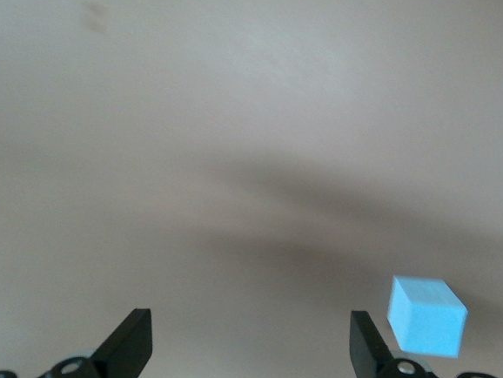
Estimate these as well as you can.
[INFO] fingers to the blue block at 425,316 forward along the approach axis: 0.19 m.
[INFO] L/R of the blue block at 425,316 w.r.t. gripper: Right.
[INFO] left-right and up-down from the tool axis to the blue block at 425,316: Right 0.17 m and down 0.09 m.
